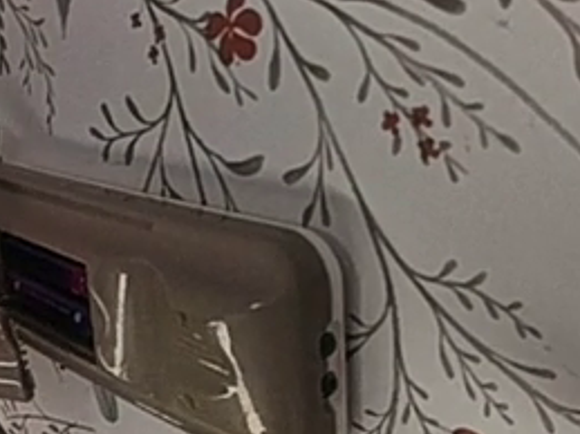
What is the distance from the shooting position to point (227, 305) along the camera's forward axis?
0.136 m

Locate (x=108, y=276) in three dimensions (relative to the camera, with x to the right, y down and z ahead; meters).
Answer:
(-0.038, 0.012, 0.156)

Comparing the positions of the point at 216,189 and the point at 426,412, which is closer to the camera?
the point at 426,412

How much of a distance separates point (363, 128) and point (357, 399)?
0.174ft

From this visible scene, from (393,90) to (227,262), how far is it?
4.3cm

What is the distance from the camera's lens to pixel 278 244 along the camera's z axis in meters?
0.134

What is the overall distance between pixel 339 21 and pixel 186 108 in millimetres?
46

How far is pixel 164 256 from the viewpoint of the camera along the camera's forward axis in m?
0.147

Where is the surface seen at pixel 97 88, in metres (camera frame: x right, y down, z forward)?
(-0.049, -0.031, 0.188)

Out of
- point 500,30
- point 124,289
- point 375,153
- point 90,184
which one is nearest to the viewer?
point 500,30

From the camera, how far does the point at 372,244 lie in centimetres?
13.7

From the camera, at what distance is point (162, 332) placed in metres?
0.146

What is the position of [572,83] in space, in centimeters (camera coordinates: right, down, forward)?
(4.1, -2.0, 10.6)

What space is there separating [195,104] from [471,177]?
0.222 feet

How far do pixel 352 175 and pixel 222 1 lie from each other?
47 mm

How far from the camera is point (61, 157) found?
205 mm

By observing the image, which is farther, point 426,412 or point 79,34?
point 79,34

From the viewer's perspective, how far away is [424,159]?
126mm

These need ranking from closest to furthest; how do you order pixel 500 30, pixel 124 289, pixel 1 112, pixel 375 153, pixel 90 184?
pixel 500 30 < pixel 375 153 < pixel 124 289 < pixel 90 184 < pixel 1 112

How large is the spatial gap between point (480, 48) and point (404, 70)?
0.049 ft

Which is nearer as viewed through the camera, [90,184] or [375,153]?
[375,153]

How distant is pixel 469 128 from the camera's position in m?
0.119

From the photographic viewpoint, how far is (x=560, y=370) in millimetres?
116
